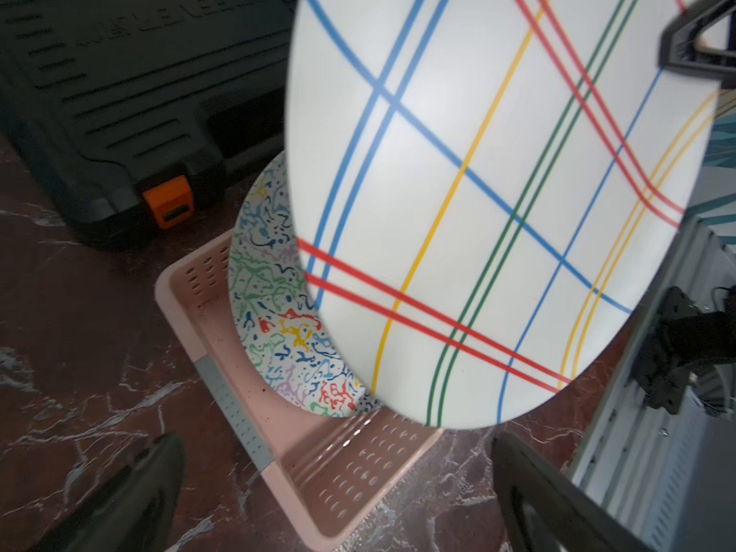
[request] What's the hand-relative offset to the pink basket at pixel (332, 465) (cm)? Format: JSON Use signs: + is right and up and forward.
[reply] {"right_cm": -0.3, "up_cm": -19.3, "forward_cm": 11.9}
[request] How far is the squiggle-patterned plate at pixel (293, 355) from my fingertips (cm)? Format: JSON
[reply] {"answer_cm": 19.2}
